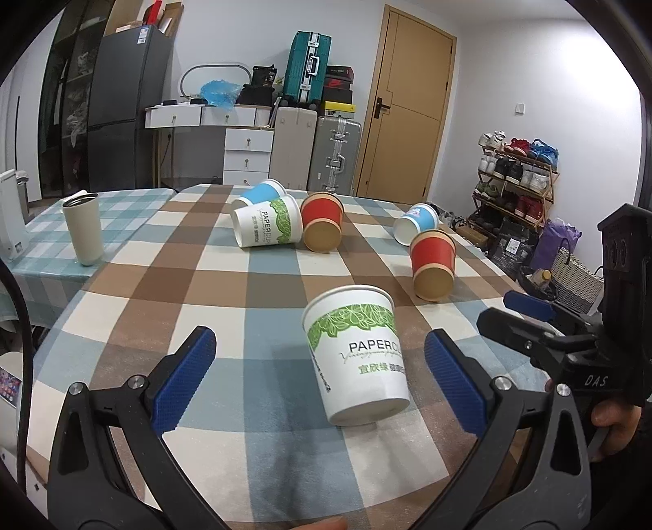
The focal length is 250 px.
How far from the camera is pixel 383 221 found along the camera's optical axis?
0.589m

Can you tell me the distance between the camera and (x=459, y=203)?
2.471 meters

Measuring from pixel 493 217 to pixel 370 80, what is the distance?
6.080ft

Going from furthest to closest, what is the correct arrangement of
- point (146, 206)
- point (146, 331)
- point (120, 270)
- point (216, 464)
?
point (146, 206), point (120, 270), point (146, 331), point (216, 464)

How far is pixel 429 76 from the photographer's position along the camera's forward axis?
7.369 ft

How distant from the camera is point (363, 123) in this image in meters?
2.349

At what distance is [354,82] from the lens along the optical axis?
211.2cm

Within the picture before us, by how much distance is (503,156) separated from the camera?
1537mm

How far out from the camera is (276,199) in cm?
37.0

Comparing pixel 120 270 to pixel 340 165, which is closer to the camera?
pixel 120 270

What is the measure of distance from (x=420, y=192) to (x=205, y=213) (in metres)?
2.958

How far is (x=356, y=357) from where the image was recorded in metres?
0.142

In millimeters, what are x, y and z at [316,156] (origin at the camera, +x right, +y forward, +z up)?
(-22, 1864, 807)

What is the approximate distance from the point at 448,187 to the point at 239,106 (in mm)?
2422

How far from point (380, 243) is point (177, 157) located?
2.349 metres

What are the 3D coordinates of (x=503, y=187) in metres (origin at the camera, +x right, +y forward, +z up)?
(1.500, 1.592, 0.586)

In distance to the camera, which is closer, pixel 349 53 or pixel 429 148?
pixel 349 53

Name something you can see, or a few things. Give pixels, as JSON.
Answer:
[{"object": "beige tumbler", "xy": [82, 228]}]
